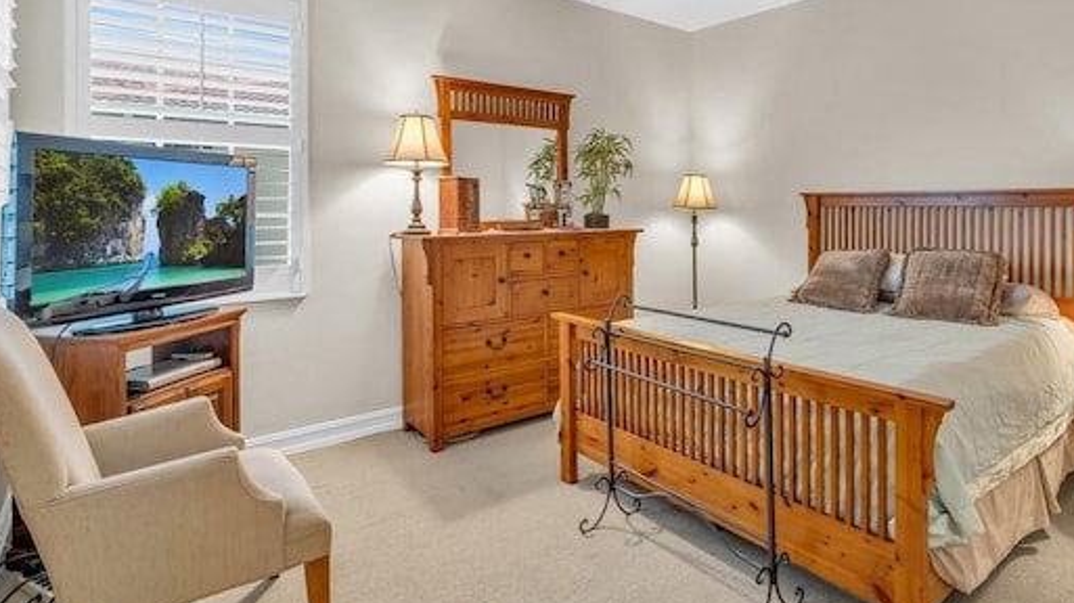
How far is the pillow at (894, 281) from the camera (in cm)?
359.8
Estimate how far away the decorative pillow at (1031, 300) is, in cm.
319.3
